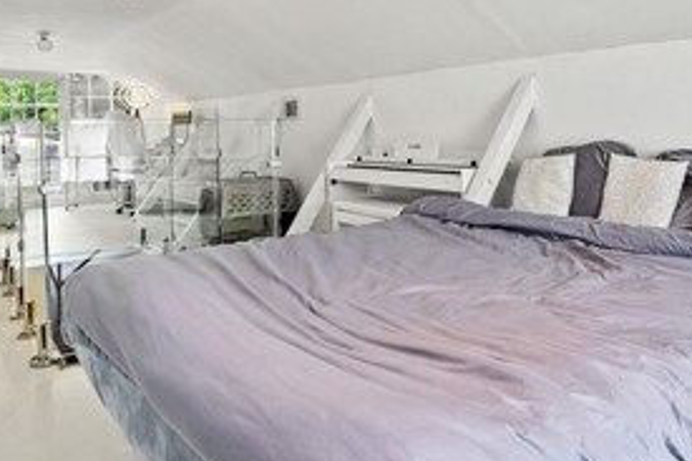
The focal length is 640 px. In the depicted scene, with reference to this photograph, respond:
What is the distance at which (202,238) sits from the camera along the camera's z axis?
4990 mm

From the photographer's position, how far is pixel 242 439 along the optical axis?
3.81 ft

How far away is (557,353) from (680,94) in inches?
80.7

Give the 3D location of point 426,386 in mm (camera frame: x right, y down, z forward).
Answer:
(163, 280, 1233)

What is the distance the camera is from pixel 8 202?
19.0ft

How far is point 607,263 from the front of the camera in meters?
2.12

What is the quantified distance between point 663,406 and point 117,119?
418cm

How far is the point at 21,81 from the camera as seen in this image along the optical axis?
932 centimetres

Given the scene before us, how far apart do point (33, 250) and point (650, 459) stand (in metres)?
4.18

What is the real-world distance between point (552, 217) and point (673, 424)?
1.48 metres

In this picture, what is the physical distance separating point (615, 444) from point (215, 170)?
4.25 m

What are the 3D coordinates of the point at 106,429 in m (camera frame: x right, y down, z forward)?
(-0.85, 0.71, 2.76)

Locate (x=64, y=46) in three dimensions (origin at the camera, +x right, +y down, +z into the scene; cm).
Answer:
(-320, -223, 799)

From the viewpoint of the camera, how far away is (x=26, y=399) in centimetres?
307

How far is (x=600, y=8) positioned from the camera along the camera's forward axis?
2.83m

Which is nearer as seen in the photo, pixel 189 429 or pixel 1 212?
pixel 189 429

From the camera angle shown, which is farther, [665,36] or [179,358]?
[665,36]

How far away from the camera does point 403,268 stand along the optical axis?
2.28 metres

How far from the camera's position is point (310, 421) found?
3.68ft

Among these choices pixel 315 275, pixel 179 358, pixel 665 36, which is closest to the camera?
pixel 179 358

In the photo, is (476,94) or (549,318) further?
(476,94)

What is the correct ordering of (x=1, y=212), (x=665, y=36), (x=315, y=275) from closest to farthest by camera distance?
(x=315, y=275) → (x=665, y=36) → (x=1, y=212)

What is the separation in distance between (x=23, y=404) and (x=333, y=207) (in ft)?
7.15
